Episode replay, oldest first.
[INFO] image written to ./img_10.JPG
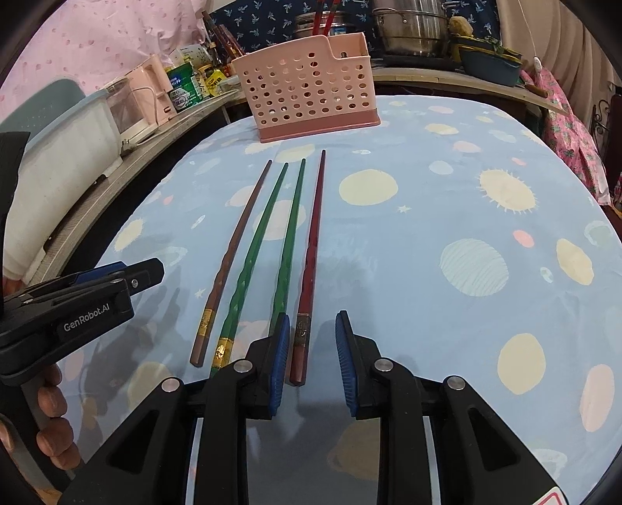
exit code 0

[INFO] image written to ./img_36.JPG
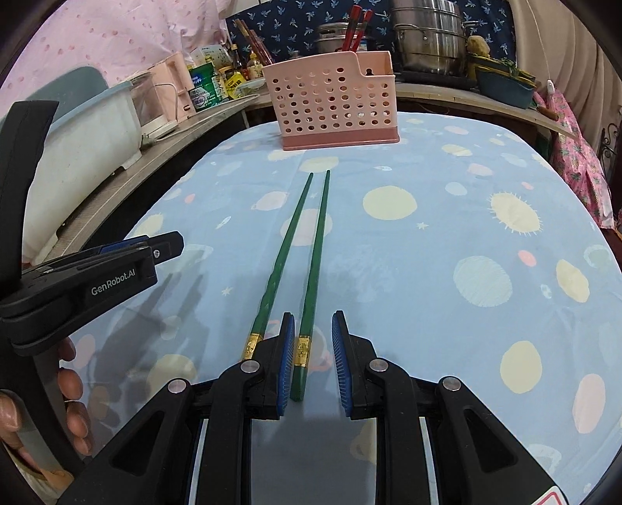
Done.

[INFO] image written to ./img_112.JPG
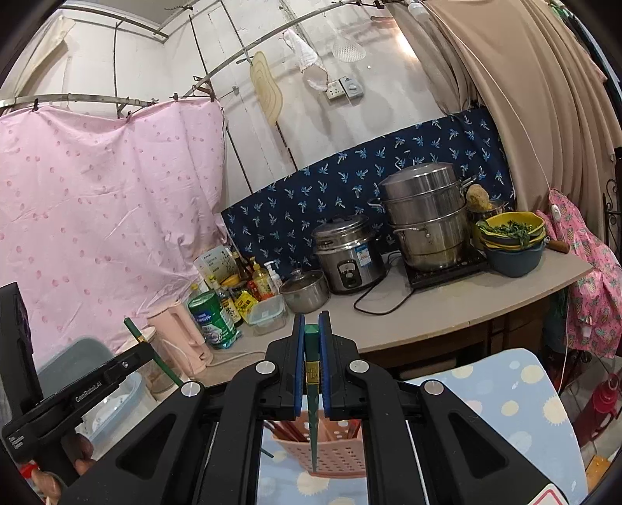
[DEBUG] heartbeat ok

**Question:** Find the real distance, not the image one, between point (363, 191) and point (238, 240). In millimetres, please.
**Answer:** Roughly 710 mm

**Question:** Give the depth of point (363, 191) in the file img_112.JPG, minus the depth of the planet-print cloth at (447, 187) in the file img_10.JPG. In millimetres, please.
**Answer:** 835 mm

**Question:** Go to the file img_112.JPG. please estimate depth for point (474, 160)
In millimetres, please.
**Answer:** Roughly 793 mm

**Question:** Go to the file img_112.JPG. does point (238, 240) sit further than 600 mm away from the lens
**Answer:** Yes

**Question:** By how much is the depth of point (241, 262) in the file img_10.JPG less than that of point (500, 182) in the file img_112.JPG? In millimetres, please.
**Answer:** 558 mm

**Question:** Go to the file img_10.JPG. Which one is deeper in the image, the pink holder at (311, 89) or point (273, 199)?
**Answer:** The pink holder at (311, 89)

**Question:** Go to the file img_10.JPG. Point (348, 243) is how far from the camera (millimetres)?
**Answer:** Roughly 165 mm

